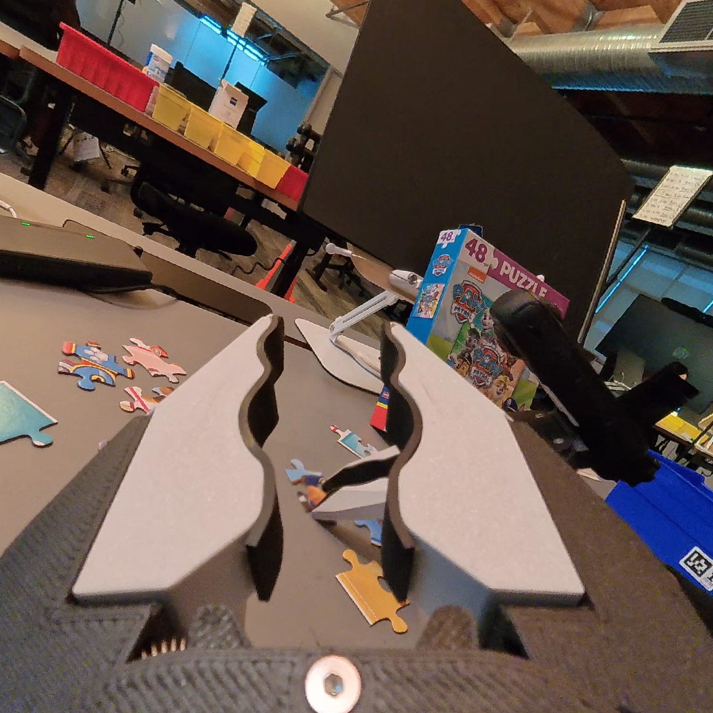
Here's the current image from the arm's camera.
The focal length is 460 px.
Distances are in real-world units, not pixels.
Query: Work out how far pixel [105, 204] is from pixel [244, 486]. A rough figure will do.
Result: I get 363 cm.
Query: Work out how far pixel [238, 582] is from pixel [592, 23]. A rough figure will do.
Result: I get 583 cm.
Query: Work out how far pixel [527, 247] is from pixel [80, 249]. A rough figure will do.
Result: I get 49 cm.
Query: In this image, which is closer: pixel [244, 486] or pixel [80, 249]?
Result: Pixel [244, 486] is the nearer one.
